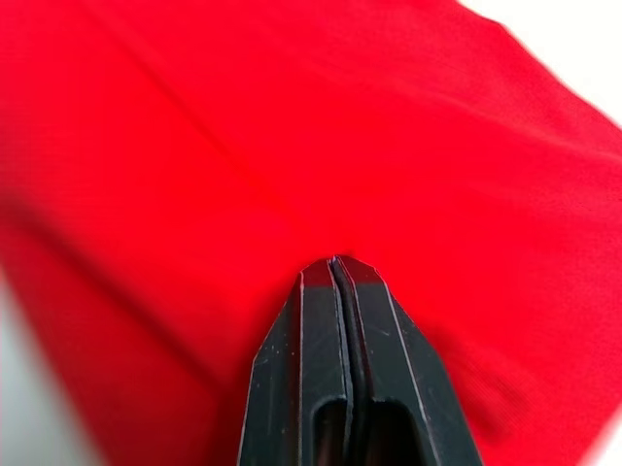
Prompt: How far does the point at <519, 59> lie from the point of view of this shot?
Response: About 15.4 centimeters.

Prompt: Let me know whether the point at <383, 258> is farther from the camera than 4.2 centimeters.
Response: Yes.

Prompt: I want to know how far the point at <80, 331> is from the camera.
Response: About 8.2 centimeters.

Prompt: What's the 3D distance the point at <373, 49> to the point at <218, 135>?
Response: About 6.9 centimeters.

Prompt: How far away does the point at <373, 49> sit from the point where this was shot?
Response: About 13.7 centimeters.

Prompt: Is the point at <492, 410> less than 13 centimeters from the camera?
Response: Yes.

